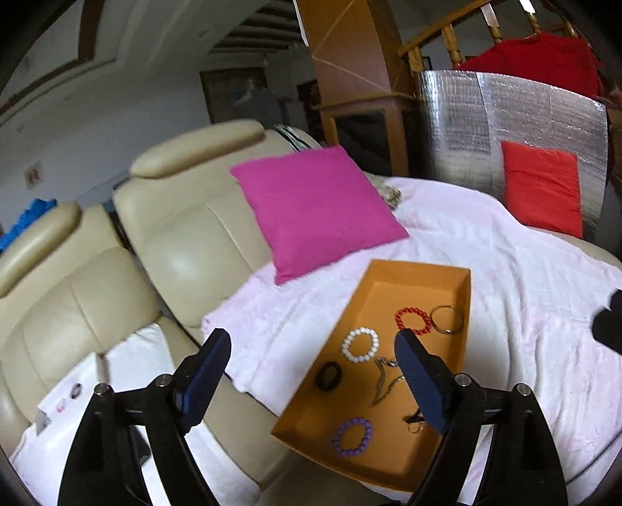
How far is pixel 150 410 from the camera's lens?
56mm

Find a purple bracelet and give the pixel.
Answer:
(352,436)

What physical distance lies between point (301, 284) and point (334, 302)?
0.112 metres

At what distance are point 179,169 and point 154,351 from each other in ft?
1.762

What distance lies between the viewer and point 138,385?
0.363 metres

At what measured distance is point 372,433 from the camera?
252mm

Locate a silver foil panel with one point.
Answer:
[505,117]

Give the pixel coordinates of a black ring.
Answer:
[329, 376]

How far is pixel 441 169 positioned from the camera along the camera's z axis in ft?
3.300

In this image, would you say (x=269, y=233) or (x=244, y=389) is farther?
(x=269, y=233)

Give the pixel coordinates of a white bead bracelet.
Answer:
[360,345]

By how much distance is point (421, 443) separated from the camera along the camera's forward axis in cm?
22.0

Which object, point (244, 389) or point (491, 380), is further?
point (244, 389)

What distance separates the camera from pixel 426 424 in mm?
239

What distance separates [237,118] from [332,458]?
4.969 metres

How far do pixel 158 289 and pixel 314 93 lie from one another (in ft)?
16.282

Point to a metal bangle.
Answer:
(447, 319)

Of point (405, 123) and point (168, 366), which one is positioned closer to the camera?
point (168, 366)

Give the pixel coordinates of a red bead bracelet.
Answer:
[414,321]

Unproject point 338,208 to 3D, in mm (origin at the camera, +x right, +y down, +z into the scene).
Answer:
(74, -153, 609)

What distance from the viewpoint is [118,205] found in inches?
21.82

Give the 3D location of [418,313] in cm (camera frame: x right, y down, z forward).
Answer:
(19.2, 8.3, 39.1)

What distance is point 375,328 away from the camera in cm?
39.8
